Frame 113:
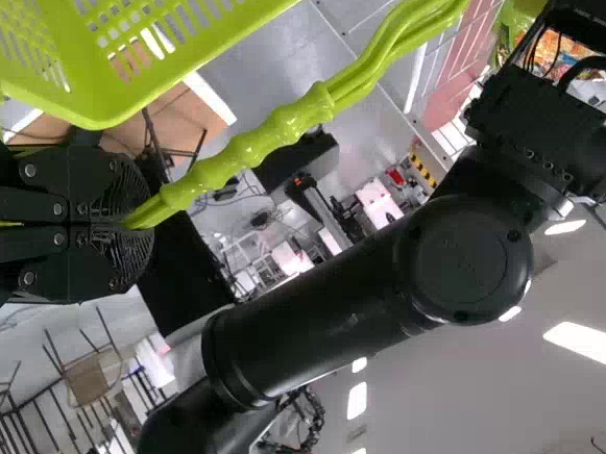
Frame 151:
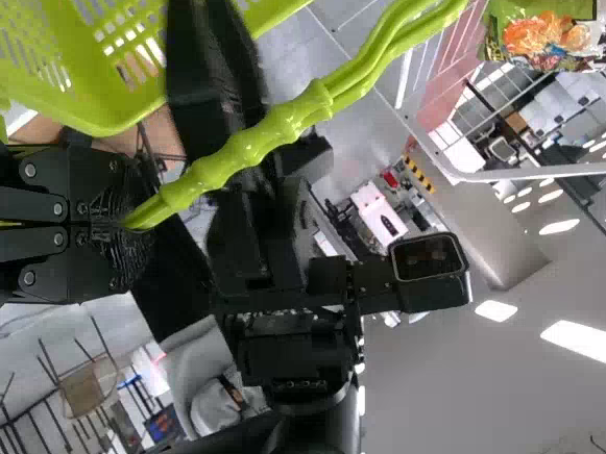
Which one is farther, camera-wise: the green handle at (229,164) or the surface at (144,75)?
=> the surface at (144,75)
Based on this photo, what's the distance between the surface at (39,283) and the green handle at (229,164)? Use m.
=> I'd say 0.084 meters.
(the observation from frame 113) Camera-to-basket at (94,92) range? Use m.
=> Depth: 0.302 meters.
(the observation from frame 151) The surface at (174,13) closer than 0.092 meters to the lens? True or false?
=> False
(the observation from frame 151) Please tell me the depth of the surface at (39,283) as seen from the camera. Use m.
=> Around 0.146 meters.
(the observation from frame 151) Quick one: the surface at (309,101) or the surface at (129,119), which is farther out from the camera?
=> The surface at (129,119) is the farther one.
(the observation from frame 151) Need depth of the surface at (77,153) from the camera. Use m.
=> Approximately 0.155 meters.
